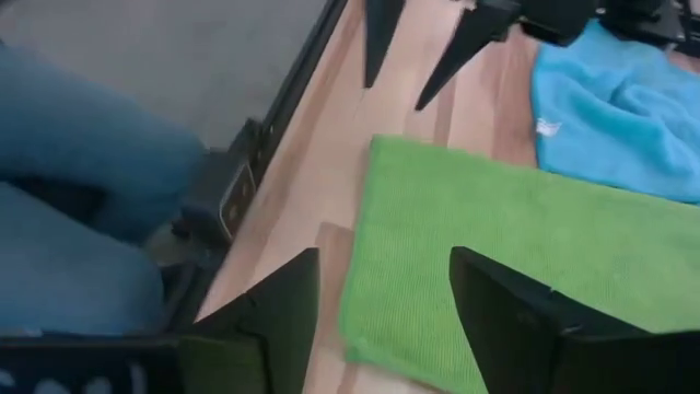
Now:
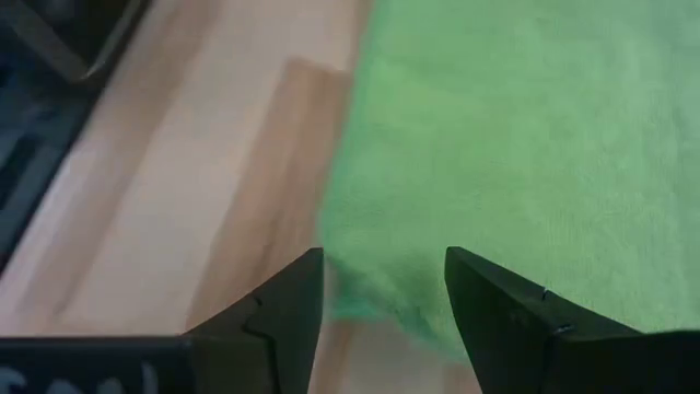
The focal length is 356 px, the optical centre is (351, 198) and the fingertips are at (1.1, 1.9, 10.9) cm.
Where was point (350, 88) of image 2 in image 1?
[354, 238]
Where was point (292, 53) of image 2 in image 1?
[323, 219]
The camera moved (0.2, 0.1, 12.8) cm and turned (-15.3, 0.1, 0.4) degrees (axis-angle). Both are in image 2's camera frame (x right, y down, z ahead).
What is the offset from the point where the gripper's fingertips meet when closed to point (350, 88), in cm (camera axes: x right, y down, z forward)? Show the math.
Same point in image 1: (354, 238)
Lens distortion: small
Without the rotation = (354, 238) rotated by (15.3, -0.1, -0.4) degrees = (353, 142)
Disparity in y = 142 − 88 = 54 px
Pixels from centre = 142 − 198 = -56 px
Depth = (focal length × move down − pixels from centre × move ahead) ÷ disparity = (356 × 0.1 − (-56) × 12.8) ÷ 54 = (35.6 − (-716.8)) ÷ 54 = 752.4 ÷ 54 = 13.9 cm
Right of the camera = (x − centre x) × depth ÷ focal length = (350 − 351) × 13.9 ÷ 356 = 0.0 cm
Down from the camera = (y − centre y) × depth ÷ focal length = (88 − 198) × 13.9 ÷ 356 = -4.3 cm
Offset = (right, down, depth) − fingertips = (0.0, -4.3, 13.9) − (1.1, 1.9, 10.9) = (-1.1, -6.2, 3.0) cm
Would the fingertips close on that exact spot? no
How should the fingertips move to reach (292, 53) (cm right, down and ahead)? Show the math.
Same point in image 1: (323, 219)
Lens distortion: small
Without the rotation = (323, 219) rotated by (15.3, -0.1, -0.4) degrees = (322, 123)
Disparity in y = 123 − 53 = 70 px
Pixels from centre = 123 − 198 = -75 px
Depth = (focal length × move down − pixels from centre × move ahead) ÷ disparity = (356 × 0.1 − (-75) × 12.8) ÷ 70 = (35.6 − (-960)) ÷ 70 = 995.6 ÷ 70 = 14.2 cm
Right of the camera = (x − centre x) × depth ÷ focal length = (292 − 351) × 14.2 ÷ 356 = -2.4 cm
Down from the camera = (y − centre y) × depth ÷ focal length = (53 − 198) × 14.2 ÷ 356 = -5.8 cm
Offset = (right, down, depth) − fingertips = (-2.4, -5.8, 14.2) − (1.1, 1.9, 10.9) = (-3.5, -7.7, 3.3) cm
Would the fingertips close on that exact spot? no
